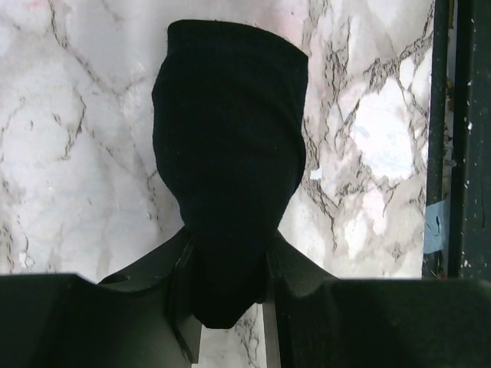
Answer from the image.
Operator: Estimate the physical length of the black fabric at pixel (231, 86) from the picture. [centimeters] Round it.
Robot: 10 cm
Operator: How wide is the black fabric at pixel (231, 86), for grasping purposes, in centimeters? Round it.
Robot: 5 cm
